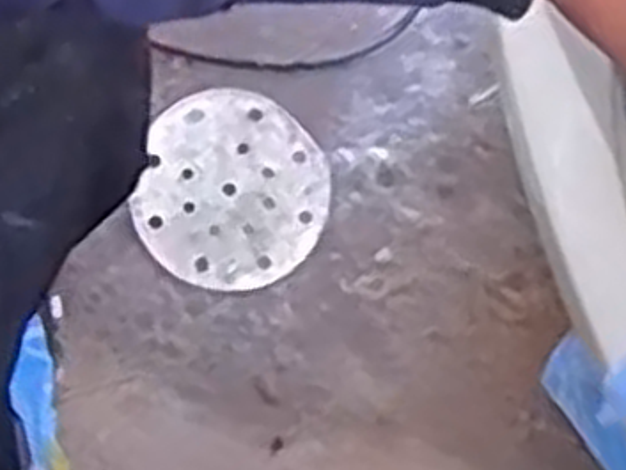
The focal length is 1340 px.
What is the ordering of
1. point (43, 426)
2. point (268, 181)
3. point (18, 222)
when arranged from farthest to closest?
point (268, 181) → point (43, 426) → point (18, 222)

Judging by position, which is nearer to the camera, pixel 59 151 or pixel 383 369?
pixel 59 151

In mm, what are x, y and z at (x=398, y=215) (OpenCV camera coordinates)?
(62, -14, 990)

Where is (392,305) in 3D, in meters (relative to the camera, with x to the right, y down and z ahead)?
(0.057, 0.051, 0.970)

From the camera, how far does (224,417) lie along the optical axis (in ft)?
3.054

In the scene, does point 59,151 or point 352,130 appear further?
point 352,130

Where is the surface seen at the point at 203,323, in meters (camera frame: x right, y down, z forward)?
(-0.078, 0.063, 0.946)

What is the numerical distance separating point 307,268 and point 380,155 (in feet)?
0.341

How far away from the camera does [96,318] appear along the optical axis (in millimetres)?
936

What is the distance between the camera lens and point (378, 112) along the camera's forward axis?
1.004 meters

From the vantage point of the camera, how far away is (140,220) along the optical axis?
37.61 inches

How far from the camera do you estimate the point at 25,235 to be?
49.0 cm

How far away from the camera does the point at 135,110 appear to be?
0.536 meters

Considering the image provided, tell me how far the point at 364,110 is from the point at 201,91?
0.123m

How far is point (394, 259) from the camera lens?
0.979m

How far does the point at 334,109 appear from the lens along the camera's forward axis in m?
1.000

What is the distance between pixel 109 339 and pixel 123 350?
1.3cm

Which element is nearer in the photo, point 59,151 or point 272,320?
point 59,151

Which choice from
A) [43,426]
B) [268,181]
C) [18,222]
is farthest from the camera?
[268,181]

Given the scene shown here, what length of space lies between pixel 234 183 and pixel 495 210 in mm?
191

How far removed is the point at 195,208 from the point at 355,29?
0.614 ft

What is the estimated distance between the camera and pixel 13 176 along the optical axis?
0.470 meters

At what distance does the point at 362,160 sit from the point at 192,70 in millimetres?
143
